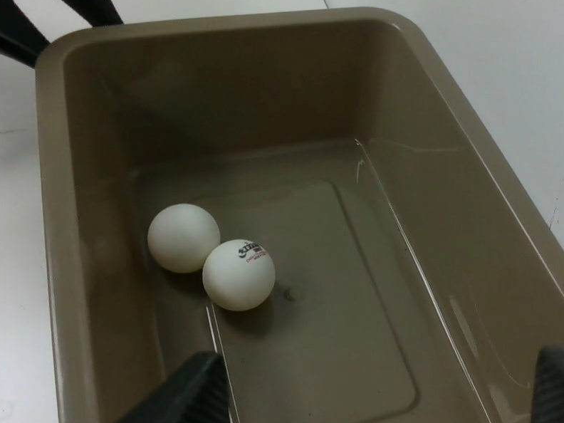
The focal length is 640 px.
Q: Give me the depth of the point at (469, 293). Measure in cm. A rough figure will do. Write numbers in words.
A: thirty-five centimetres
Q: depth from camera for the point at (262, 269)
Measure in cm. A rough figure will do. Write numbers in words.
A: thirty-five centimetres
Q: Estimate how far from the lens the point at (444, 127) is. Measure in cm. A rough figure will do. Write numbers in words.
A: thirty-five centimetres
